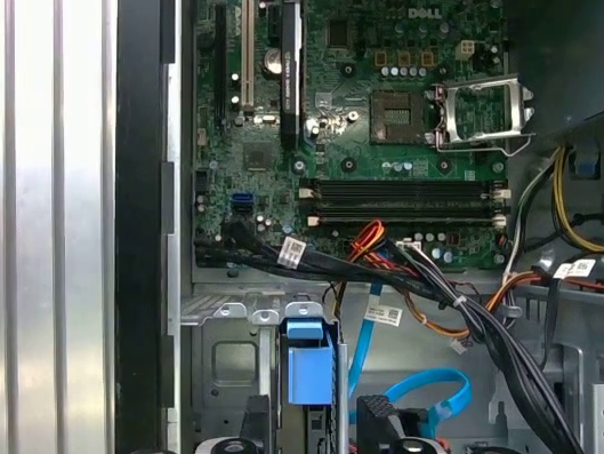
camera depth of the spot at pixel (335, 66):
14.3 in
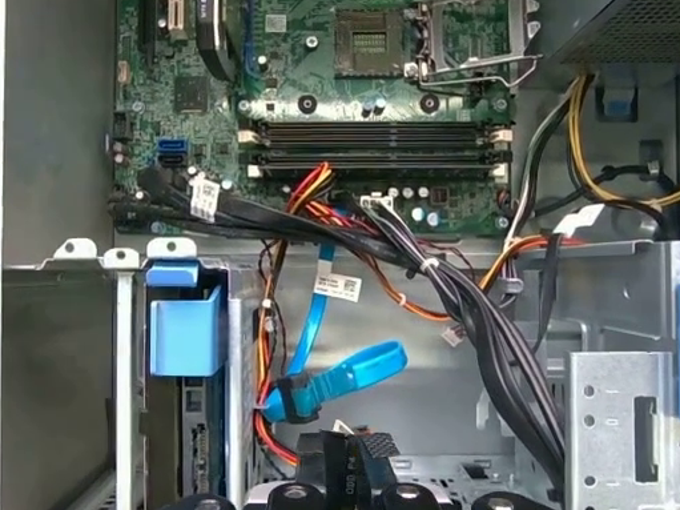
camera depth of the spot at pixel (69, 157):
10.1 in
